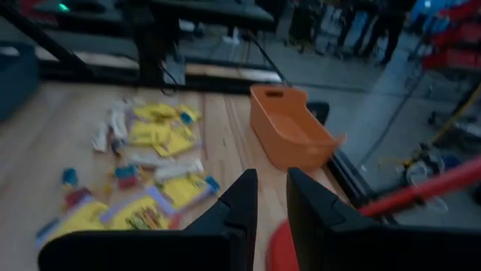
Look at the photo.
The orange bin is roughly 22.0 cm across.
Tip to tip, the yellow packet at x=149, y=134 measures about 7.2 cm.
From the lens, the orange bin is about 41.0 cm away.
